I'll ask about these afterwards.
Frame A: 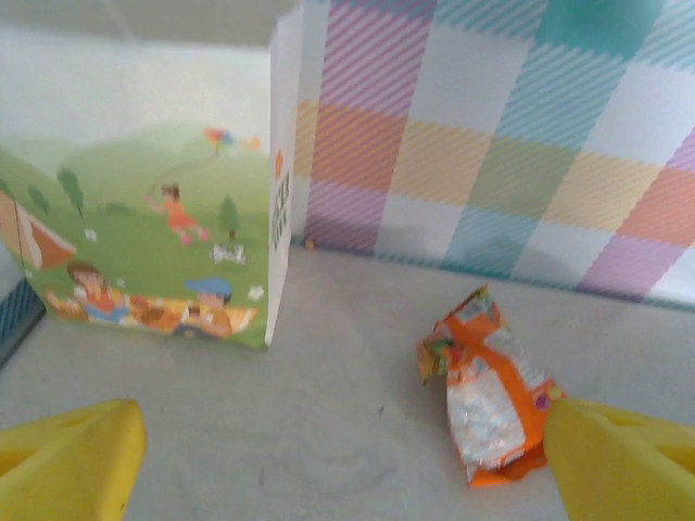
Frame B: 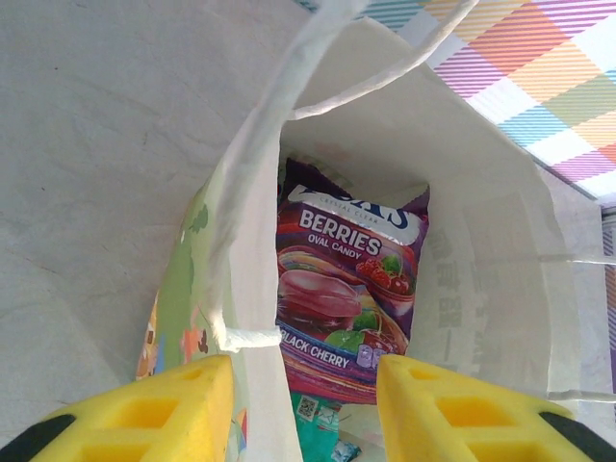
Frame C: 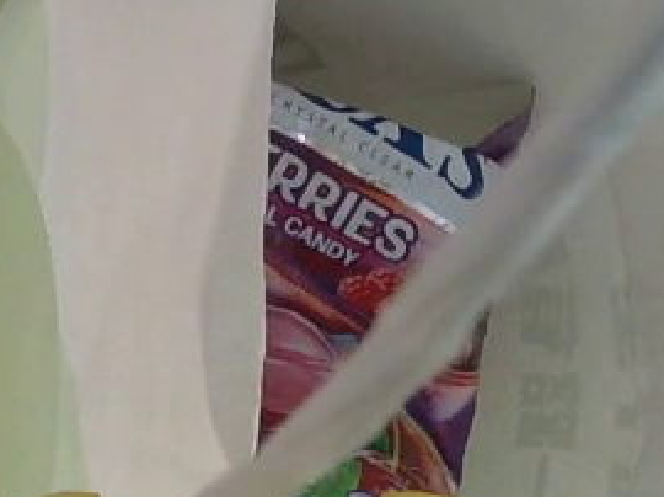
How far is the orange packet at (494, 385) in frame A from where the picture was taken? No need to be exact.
34 centimeters

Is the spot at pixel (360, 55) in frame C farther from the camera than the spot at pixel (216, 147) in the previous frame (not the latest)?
no

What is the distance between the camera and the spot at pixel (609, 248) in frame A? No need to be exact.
49 centimeters

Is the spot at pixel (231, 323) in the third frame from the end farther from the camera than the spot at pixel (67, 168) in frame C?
yes

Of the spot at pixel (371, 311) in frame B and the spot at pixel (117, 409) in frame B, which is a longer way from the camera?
the spot at pixel (371, 311) in frame B

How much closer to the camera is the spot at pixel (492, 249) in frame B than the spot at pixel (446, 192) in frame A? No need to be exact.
24 centimeters

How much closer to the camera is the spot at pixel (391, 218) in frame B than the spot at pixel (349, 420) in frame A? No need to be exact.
13 centimeters

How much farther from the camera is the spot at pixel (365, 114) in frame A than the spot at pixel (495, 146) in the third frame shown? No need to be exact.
17 centimeters

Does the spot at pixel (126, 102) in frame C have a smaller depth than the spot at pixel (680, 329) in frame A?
yes

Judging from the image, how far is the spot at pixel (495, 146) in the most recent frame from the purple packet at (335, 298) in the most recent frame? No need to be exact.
6 centimeters

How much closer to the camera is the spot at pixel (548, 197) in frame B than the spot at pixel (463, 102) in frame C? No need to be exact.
7 centimeters

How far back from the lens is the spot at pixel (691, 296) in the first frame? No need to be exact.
53 centimeters

